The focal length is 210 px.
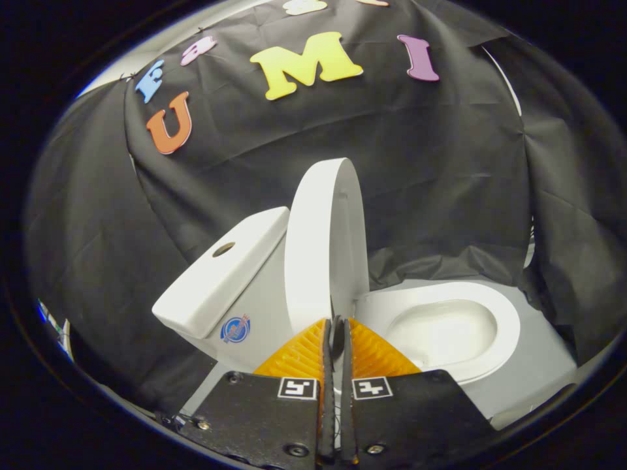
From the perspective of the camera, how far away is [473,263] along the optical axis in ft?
3.033

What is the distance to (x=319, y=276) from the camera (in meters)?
0.137

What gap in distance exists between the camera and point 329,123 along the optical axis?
2.507ft

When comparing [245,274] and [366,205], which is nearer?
[245,274]

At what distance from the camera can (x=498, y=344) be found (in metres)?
0.238

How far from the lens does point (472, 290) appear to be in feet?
1.299

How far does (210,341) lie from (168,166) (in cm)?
115.3

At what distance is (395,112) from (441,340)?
0.977 metres

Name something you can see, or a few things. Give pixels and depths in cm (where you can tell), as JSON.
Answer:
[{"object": "tank", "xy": [223, 274], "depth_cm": 28.1}, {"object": "open bowl", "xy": [445, 326], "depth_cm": 43.1}, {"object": "toilet lid", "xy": [324, 241]}]

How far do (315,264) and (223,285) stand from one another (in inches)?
7.43

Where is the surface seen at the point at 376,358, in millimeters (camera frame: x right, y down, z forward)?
(30, 73, 86)

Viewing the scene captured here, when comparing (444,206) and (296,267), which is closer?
(296,267)

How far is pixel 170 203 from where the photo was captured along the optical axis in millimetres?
1049

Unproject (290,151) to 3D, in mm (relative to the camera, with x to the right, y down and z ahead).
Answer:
(-108, -416, 854)

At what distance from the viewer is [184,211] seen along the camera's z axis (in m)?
1.065

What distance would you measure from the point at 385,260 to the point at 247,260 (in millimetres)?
987

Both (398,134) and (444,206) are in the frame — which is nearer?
(398,134)

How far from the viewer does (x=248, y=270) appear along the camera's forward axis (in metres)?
0.319
